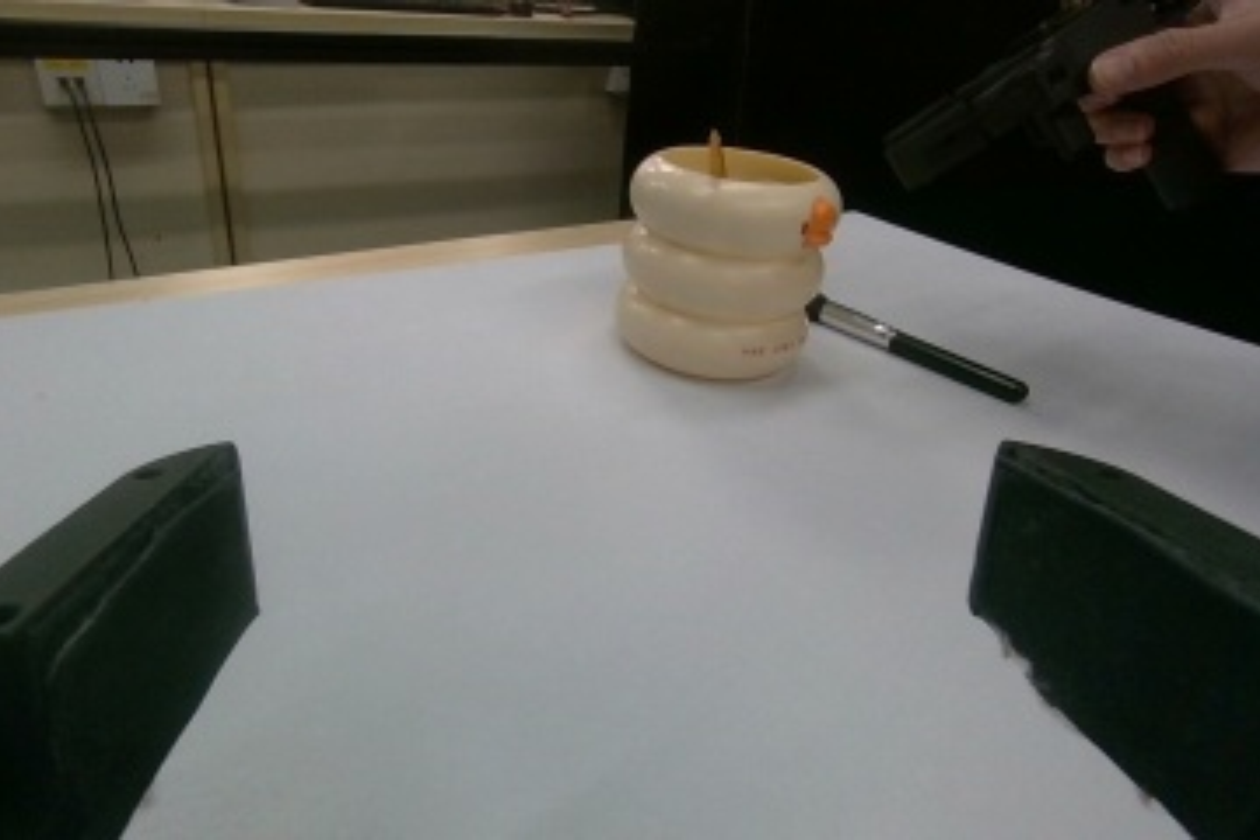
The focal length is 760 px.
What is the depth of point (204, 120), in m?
1.380
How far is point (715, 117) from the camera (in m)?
1.477
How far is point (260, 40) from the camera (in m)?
1.046
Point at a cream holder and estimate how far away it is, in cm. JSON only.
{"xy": [726, 267], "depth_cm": 35.4}
